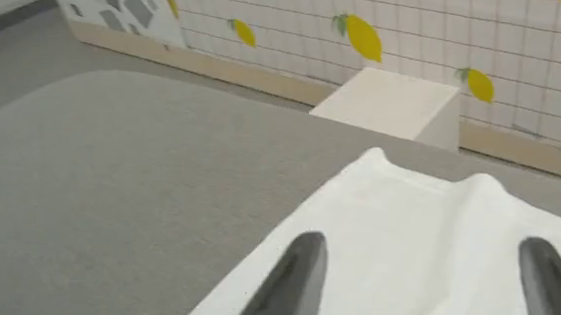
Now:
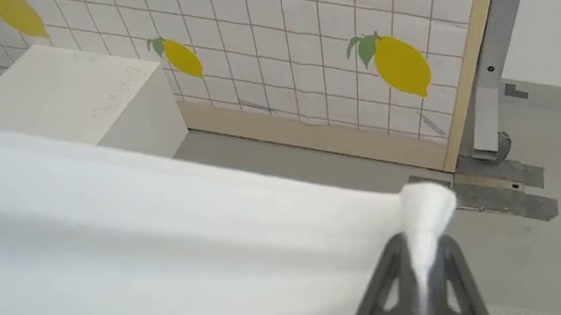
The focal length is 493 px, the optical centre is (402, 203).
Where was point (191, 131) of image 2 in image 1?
[461, 149]
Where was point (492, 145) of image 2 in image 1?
out of view
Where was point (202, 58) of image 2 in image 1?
[497, 86]
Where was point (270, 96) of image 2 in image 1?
[544, 123]
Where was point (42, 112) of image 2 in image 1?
[375, 109]
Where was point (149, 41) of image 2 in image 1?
[458, 70]
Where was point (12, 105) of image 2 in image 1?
[353, 102]
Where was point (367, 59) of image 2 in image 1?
out of view
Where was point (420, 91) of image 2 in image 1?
out of view
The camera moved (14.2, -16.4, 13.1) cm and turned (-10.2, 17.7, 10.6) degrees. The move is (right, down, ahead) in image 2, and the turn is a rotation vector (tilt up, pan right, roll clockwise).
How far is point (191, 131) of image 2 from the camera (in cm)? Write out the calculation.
Match in image 1: (461, 149)
Lens distortion: small
With the camera's turn undone = (461, 149) rotated by (10.2, -17.7, -10.6) degrees = (287, 60)
Parallax in x = 287 - 191 = 96 px
Pixels from centre = 287 - 402 = -115 px
Depth = (focal length * move right - pixels from centre * move ahead) / parallax = (493 * 14.2 - (-115) * 13.1) / 96 = (7000.6 - (-1506.5)) / 96 = 8507.1 / 96 = 88.6 cm
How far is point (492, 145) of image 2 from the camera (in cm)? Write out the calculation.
Match in image 1: out of view, so can't triangulate
Depth ~ 79.4 cm
